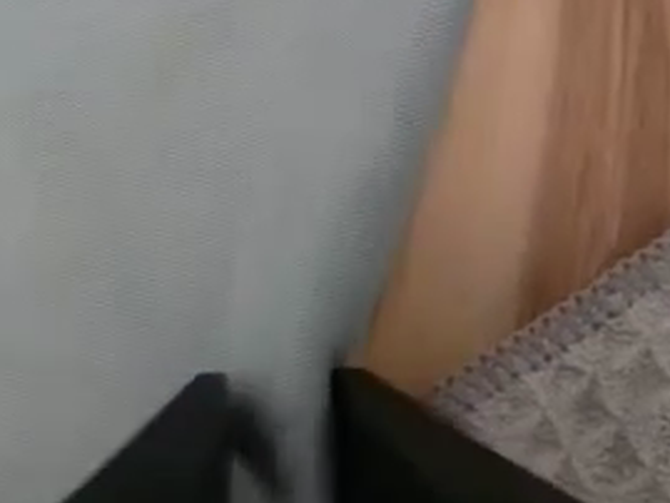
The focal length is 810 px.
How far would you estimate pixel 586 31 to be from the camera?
10.8cm

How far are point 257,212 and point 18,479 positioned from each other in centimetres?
4.8

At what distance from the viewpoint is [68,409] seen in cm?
10.4

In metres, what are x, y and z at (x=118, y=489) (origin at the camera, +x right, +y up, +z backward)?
(-0.019, -0.021, -0.068)

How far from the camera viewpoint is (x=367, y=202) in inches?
4.10

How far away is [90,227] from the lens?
104mm

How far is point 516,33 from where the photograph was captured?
0.11 meters

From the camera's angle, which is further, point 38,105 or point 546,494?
point 38,105

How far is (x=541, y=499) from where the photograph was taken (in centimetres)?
7.2

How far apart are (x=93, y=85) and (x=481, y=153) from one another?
51mm

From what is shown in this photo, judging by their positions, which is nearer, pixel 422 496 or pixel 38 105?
pixel 422 496

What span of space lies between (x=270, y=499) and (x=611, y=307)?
0.158 feet

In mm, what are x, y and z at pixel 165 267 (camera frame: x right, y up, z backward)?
(-22, -2, -104)

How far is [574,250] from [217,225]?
45mm

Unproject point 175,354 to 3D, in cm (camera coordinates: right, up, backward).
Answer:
(-2.1, -1.4, -10.4)

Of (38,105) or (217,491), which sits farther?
(38,105)

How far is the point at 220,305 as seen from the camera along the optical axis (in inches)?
4.09

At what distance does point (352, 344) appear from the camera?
10.5 cm

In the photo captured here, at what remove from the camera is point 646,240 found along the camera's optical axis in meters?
0.11

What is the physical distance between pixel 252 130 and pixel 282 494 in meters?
0.05

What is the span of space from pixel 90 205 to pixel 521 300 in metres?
0.06
